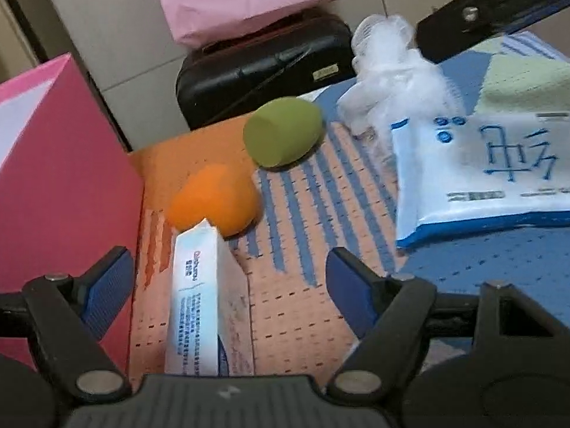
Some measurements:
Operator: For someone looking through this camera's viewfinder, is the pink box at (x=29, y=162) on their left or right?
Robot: Left.
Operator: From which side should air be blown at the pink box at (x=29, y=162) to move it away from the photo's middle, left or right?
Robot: Right.
